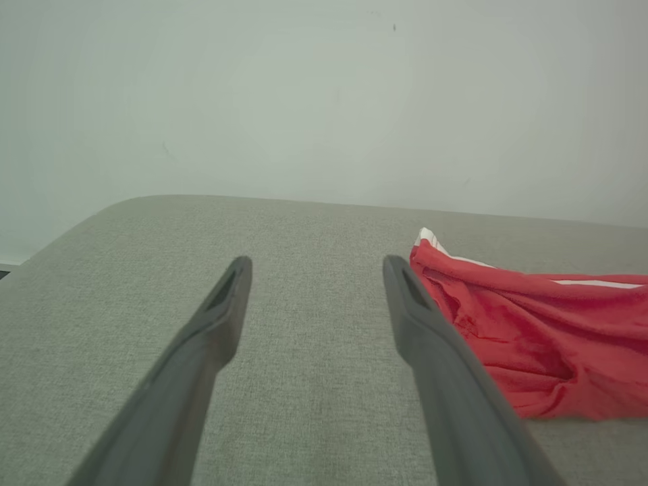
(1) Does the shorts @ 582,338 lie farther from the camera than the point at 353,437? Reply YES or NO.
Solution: YES.
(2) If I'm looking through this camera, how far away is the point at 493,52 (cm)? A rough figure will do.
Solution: 56cm.
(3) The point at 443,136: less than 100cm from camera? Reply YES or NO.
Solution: YES.
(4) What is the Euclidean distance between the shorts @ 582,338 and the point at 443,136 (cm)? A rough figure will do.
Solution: 47cm.
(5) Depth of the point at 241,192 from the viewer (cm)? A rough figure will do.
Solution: 67cm.
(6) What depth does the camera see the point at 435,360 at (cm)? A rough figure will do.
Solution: 7cm.
